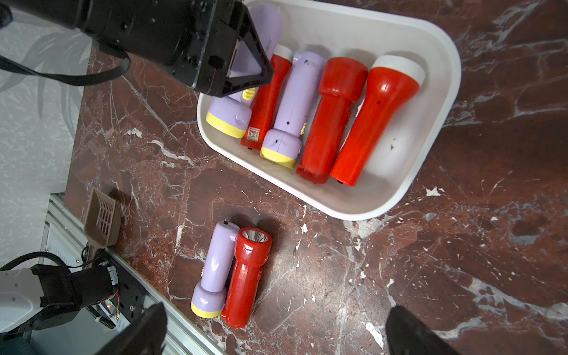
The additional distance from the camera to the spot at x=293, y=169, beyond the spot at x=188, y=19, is 10.8 centimetres.
